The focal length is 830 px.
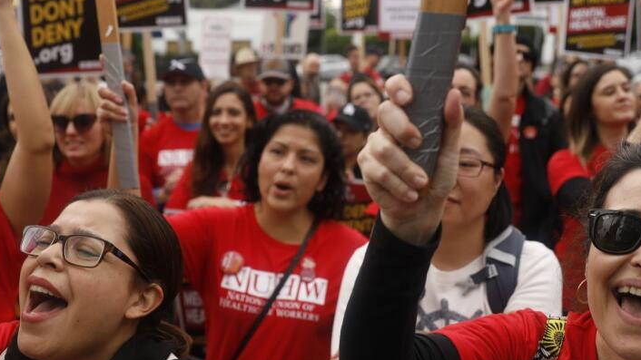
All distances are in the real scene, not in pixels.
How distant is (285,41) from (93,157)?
673 centimetres

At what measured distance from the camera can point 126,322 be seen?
6.97ft

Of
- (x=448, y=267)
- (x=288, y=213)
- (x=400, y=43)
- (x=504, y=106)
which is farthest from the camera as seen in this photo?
(x=400, y=43)

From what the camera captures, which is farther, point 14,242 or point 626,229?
point 14,242

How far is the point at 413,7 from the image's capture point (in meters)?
10.1

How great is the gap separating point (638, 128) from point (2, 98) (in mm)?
3959

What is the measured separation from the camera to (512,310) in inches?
102

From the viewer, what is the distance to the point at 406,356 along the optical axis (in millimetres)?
1668

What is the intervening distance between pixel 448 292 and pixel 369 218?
176 cm

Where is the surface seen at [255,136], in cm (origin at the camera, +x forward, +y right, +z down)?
(368, -29, -19)

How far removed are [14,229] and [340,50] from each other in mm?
47275

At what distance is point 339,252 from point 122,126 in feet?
3.17

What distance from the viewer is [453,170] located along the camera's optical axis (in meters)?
1.40

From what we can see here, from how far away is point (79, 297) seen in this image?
2000 mm

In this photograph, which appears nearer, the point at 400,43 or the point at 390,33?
the point at 390,33

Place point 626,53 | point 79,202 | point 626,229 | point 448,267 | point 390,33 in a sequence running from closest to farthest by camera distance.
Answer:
point 626,229 < point 79,202 < point 448,267 < point 626,53 < point 390,33

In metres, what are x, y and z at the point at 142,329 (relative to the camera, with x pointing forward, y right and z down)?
(2.17, -0.47, 0.40)

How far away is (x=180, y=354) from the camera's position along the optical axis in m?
2.23

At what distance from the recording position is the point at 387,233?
4.82 feet

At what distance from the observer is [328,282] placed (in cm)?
315

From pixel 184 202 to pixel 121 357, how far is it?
278 cm

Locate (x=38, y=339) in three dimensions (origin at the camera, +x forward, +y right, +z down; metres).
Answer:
(1.94, -0.67, 0.38)
